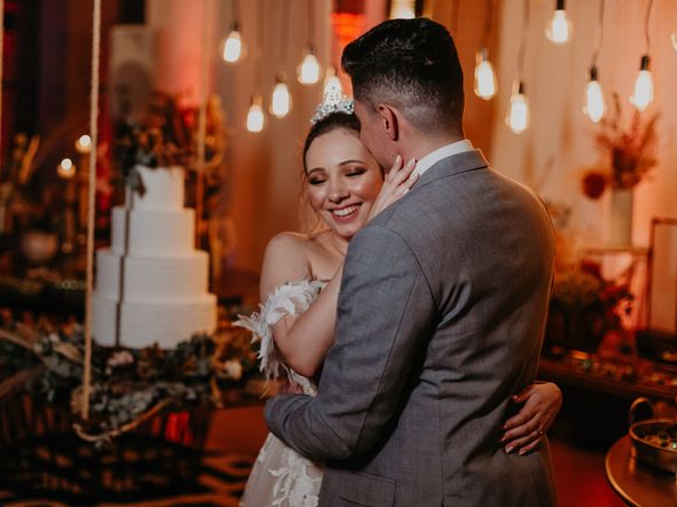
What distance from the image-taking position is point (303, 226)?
2.97 metres

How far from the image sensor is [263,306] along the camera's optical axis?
2.48 metres

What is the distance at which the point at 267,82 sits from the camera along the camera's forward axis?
27.8ft

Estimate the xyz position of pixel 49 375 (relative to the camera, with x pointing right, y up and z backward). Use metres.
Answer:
(-1.13, -0.48, -3.91)

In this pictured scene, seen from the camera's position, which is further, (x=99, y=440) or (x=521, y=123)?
(x=521, y=123)

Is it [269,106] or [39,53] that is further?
[39,53]

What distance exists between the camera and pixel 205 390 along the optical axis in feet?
12.8

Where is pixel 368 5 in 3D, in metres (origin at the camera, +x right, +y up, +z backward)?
(0.22, 1.84, -7.42)

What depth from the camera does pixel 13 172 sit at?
7.28 m

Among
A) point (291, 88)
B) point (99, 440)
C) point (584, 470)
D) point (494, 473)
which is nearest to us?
point (494, 473)

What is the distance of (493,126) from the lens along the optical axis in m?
6.99

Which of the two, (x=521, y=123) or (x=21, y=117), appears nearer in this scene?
(x=521, y=123)

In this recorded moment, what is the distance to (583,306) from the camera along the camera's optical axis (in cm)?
555

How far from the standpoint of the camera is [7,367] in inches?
163

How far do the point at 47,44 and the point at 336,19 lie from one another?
4.50 metres

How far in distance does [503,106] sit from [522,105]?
184 cm

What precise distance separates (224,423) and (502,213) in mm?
4030

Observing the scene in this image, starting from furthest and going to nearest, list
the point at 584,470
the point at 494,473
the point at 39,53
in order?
the point at 39,53 > the point at 584,470 > the point at 494,473

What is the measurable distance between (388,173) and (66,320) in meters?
4.56

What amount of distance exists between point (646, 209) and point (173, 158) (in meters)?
3.11

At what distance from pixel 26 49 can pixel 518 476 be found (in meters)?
9.46

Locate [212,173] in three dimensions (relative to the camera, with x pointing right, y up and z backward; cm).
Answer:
(-67, 43, -531)

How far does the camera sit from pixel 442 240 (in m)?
1.73
